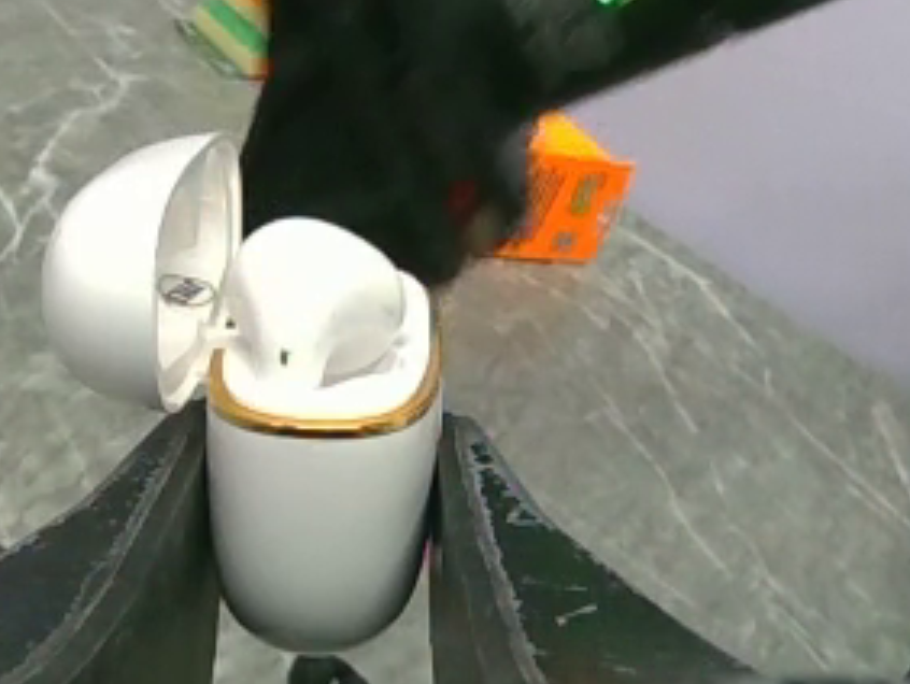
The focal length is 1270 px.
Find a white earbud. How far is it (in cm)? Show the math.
Location: (314, 301)
Opposite edges: (227, 304), (404, 304)
Span in the image = 404 - 227 = 177 px
True span ≈ 1.7 cm
Depth = focal length · true span / span in the image = 1270 · 1.7 / 177 = 12.2 cm
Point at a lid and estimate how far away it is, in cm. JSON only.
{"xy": [143, 243], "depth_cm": 12.8}
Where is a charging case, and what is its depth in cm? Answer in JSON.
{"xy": [321, 479], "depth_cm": 11.5}
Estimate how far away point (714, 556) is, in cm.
54.4
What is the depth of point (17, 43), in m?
0.72
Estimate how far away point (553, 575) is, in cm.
9.4
